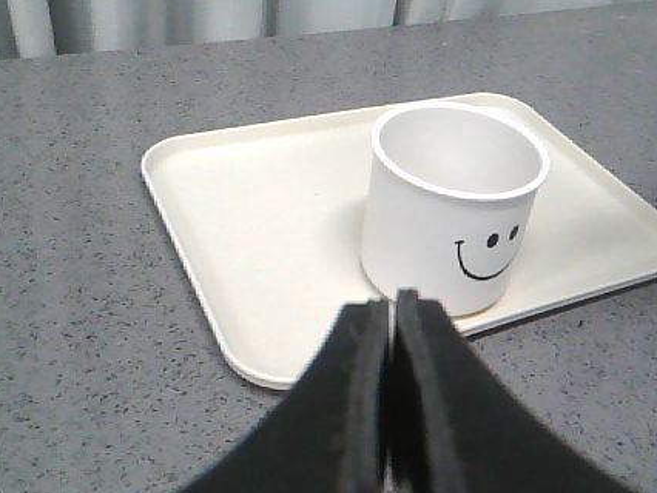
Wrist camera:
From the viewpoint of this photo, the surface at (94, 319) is 15.3in away.
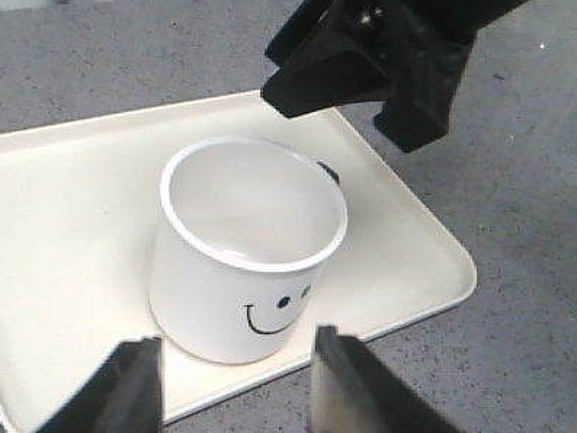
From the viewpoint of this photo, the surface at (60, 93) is 19.8in away.
